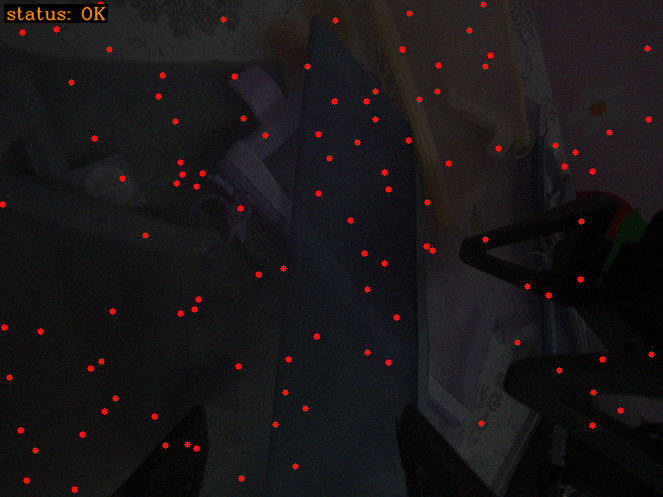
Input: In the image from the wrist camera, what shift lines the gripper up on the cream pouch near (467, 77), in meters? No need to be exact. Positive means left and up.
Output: -0.12, +0.11
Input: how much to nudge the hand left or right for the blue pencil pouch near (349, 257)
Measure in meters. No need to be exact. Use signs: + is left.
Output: -0.02
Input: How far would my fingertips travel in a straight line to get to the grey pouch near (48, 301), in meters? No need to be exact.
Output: 0.10
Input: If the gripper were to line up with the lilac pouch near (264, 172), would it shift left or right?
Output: left
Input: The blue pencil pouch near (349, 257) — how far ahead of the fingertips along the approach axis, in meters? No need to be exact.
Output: 0.07
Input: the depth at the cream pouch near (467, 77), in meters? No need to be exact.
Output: 0.22
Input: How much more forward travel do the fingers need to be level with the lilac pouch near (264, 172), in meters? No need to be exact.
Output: 0.06
